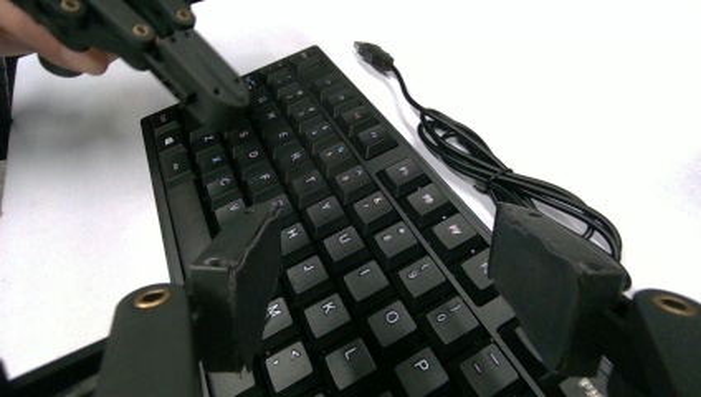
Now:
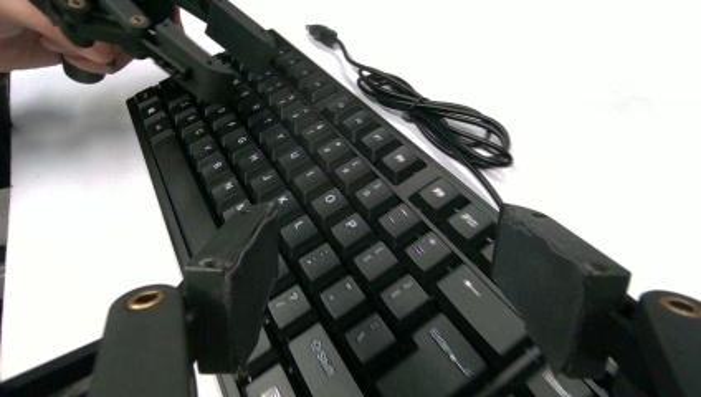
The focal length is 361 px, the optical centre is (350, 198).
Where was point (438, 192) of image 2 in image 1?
hidden
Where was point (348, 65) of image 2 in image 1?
[405, 103]
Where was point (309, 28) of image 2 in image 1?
[359, 47]
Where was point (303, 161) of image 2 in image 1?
[356, 250]
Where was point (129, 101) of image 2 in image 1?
[144, 121]
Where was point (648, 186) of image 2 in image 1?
out of view
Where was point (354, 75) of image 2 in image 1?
[413, 117]
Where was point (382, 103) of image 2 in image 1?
[450, 164]
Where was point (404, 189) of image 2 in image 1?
[490, 315]
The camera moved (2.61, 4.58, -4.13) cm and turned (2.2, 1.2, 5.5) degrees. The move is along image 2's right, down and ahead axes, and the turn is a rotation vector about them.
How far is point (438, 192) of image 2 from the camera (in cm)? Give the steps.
Same point in image 1: hidden, so can't triangulate
Estimated depth ≈ 15.8 cm
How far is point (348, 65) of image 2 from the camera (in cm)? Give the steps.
Same point in image 1: (405, 103)
Lens distortion: small
With the camera's turn undone = (405, 103) rotated by (-2.2, -1.2, -5.5) degrees = (388, 113)
Disparity in y = 113 - 65 = 48 px
Pixels from centre = 113 - 198 = -85 px
Depth = (focal length · move down - pixels from centre · move ahead) / disparity = (361 · 4.58 - (-85) · (-4.13)) / 48 = (1653.38 - 351.05) / 48 = 1302.33 / 48 = 27.1 cm
